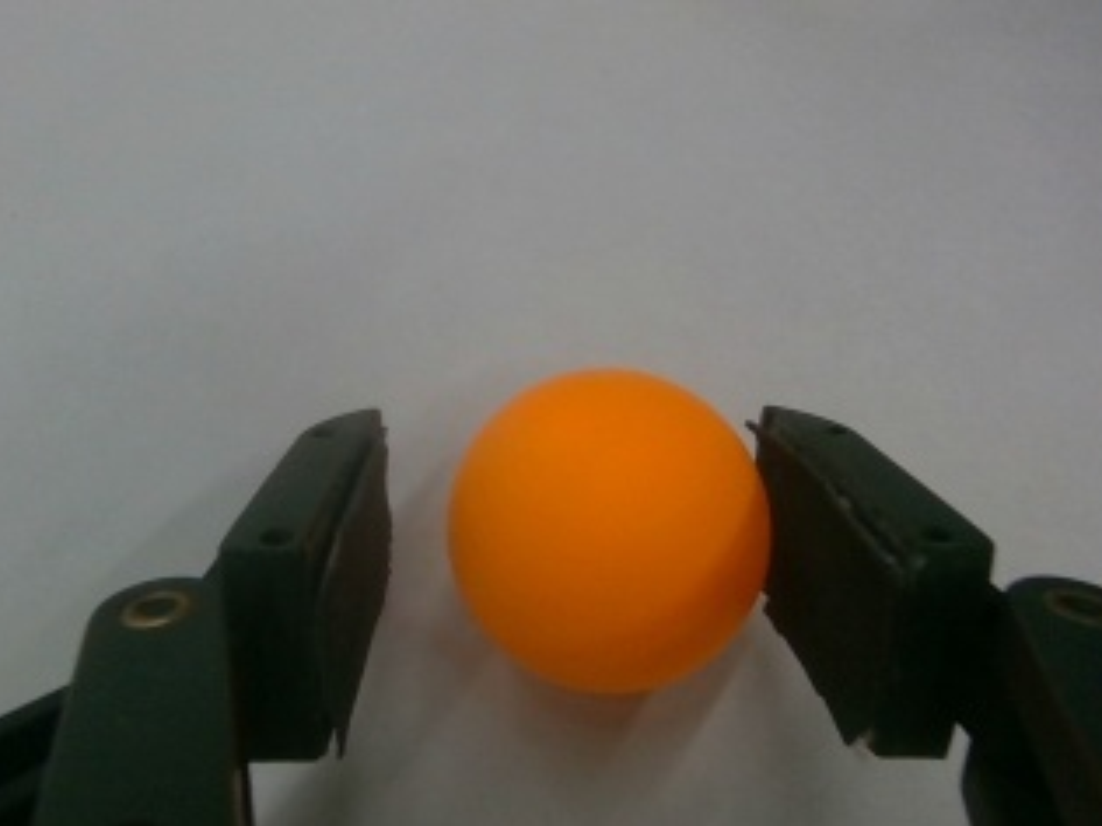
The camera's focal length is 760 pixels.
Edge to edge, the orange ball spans 36 mm.
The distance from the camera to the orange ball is 82 mm.
